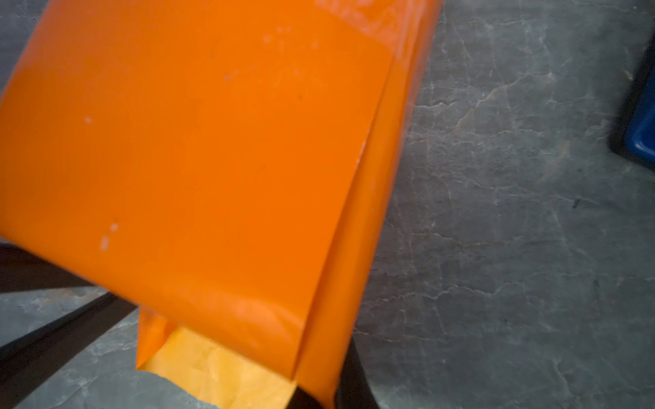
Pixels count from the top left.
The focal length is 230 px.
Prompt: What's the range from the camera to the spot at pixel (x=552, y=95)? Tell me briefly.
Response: It's roughly 12.9 centimetres from the lens.

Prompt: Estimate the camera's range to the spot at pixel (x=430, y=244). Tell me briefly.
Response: Roughly 12.3 centimetres from the viewpoint.

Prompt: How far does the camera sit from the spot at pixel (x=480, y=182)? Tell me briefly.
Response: I'd estimate 12.6 centimetres.

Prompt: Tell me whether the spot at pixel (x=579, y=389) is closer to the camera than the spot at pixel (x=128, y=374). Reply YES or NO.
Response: YES

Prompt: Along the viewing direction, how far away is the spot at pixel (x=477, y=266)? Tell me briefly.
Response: Somewhere near 11.9 centimetres.

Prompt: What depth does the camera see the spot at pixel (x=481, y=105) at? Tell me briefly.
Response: Around 13.3 centimetres.

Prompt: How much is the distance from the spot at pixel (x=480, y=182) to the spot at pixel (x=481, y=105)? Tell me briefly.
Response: I'd say 4.3 centimetres.

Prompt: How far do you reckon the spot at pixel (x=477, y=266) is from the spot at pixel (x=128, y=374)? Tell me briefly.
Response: Straight line: 20.3 centimetres.

